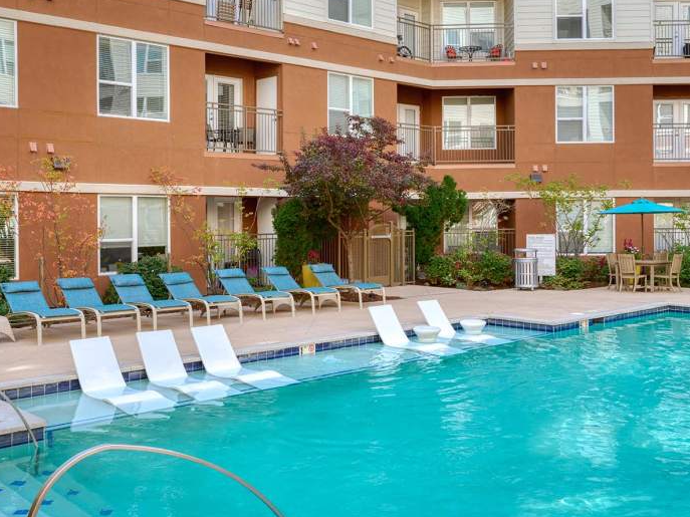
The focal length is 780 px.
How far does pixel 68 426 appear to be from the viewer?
7.67 m

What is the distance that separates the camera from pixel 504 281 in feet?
66.5

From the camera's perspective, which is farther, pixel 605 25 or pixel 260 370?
pixel 605 25

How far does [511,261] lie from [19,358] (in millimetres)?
13373

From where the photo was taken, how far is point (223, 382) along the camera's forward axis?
9460mm

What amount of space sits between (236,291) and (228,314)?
0.73 metres

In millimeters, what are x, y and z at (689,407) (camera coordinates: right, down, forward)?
(3823, 1648, 8720)

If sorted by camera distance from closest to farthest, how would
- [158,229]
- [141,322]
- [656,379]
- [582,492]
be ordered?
[582,492] < [656,379] < [141,322] < [158,229]

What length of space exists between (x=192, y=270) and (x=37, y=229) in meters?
3.45

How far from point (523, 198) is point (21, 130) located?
13801 mm

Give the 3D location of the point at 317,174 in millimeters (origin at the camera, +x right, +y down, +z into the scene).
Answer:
(-548, -1703, 15611)

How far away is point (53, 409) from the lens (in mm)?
8199

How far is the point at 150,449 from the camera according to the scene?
11.6 ft

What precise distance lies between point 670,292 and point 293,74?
10363mm

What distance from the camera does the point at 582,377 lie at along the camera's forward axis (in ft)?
33.1

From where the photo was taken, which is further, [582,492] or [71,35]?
[71,35]

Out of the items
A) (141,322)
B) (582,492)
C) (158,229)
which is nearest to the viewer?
(582,492)

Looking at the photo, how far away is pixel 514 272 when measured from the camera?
66.4ft

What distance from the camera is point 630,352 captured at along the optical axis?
38.6 ft

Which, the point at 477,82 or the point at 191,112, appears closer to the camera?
the point at 191,112

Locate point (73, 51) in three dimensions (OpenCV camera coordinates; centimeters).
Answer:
(-532, -406, 1505)

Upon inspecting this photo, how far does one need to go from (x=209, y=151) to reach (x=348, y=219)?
354 centimetres

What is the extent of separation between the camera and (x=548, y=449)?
23.8 feet
